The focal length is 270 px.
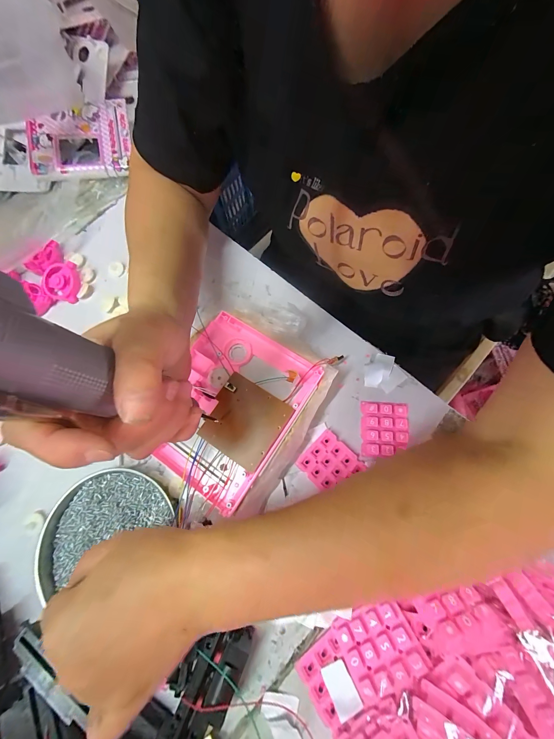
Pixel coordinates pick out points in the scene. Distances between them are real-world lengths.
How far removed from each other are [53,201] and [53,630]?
50.8cm

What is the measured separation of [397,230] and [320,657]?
0.344 m

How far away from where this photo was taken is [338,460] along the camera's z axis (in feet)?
0.927

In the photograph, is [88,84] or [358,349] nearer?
[358,349]

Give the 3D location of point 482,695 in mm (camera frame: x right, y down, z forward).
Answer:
(131, 208, 174)

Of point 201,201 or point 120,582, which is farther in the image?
point 201,201

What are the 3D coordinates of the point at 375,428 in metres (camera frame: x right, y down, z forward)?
(0.104, 0.062, 0.289)

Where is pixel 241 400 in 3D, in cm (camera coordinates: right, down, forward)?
(-3.7, 3.1, 27.8)

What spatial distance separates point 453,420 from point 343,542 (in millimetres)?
211

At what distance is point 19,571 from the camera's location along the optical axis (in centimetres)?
28.1

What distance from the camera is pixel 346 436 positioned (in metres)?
0.294

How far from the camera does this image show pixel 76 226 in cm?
41.7

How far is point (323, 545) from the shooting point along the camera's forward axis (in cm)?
15.7

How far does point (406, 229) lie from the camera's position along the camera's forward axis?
0.190 meters

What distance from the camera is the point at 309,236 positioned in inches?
9.51

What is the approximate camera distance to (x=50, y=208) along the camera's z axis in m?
0.397

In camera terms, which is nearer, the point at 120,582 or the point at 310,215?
the point at 120,582

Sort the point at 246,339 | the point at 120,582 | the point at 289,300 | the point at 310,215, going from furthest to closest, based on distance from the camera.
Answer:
the point at 289,300 → the point at 246,339 → the point at 310,215 → the point at 120,582

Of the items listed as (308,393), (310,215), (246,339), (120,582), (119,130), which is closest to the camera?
(120,582)

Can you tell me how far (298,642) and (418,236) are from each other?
352mm

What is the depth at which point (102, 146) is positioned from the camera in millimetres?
409

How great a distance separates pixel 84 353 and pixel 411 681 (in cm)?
30.5

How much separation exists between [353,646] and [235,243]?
44.7 cm
